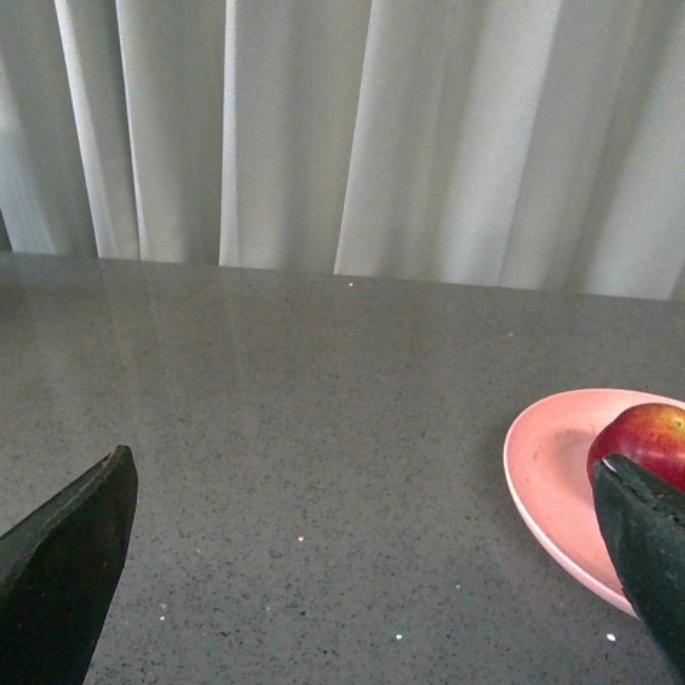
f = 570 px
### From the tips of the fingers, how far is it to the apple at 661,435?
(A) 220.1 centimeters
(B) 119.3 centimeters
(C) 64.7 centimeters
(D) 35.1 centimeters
D

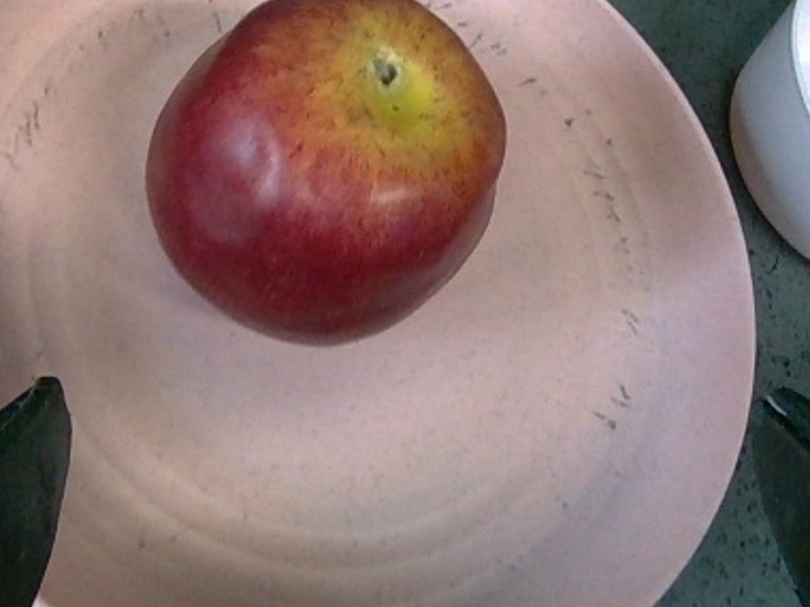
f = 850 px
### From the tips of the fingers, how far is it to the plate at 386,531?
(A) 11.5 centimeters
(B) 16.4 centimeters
A

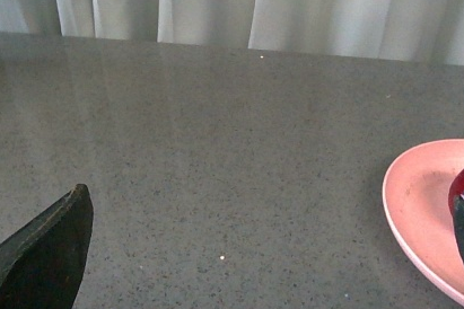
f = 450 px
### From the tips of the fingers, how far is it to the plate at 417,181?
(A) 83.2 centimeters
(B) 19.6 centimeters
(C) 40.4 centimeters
C

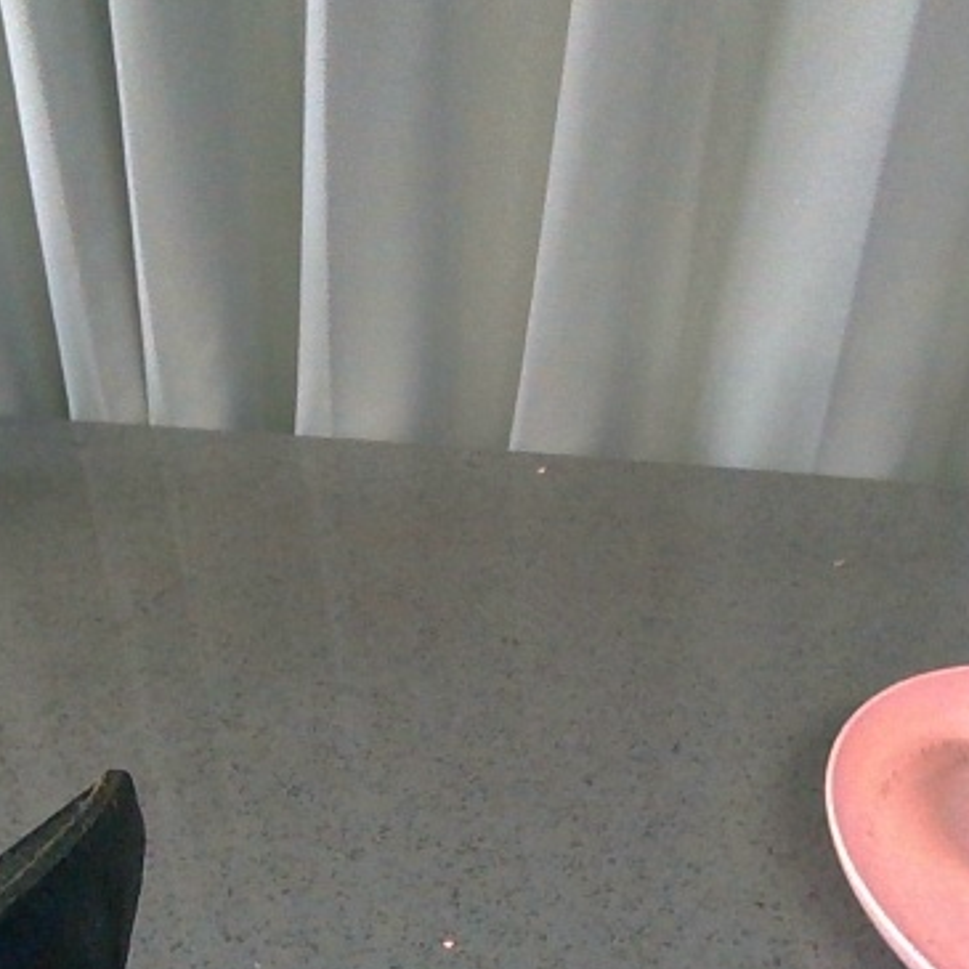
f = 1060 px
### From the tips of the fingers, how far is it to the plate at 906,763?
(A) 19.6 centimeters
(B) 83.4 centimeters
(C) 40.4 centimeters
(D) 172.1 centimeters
C

